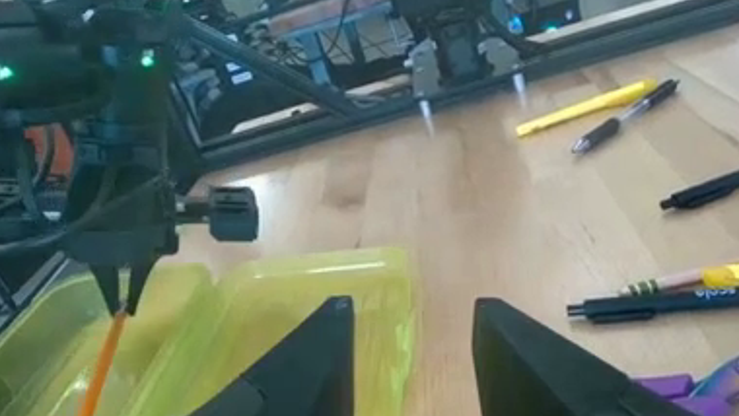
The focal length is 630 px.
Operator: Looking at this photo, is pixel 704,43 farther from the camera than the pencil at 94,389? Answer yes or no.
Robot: Yes.
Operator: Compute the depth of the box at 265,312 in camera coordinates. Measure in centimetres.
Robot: 43.7
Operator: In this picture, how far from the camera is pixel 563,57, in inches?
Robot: 28.3
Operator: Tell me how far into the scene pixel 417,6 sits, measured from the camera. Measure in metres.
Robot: 0.676
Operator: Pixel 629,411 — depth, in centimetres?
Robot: 6.5
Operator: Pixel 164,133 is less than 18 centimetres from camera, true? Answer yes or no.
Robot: No.
